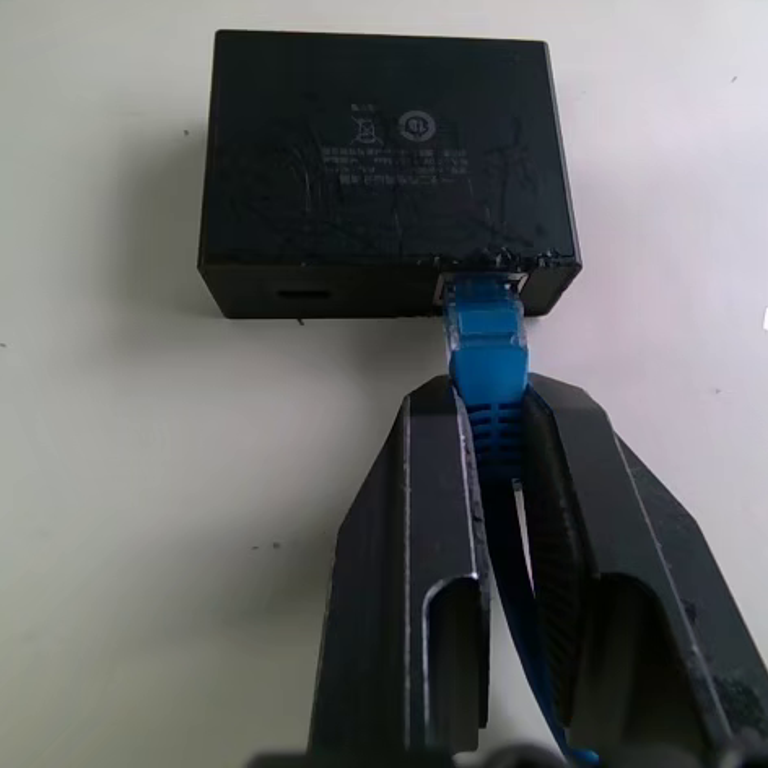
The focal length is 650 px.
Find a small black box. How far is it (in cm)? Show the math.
Pixel: (381, 166)
Edges: (207, 174), (563, 174)
Apparent size = 563 - 207 = 356 px
Actual size ≈ 5.3 cm
Depth = focal length × actual size / apparent size = 650 × 5.3 / 356 = 9.7 cm
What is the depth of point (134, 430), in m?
0.10
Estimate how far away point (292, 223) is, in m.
0.09
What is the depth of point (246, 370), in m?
0.10
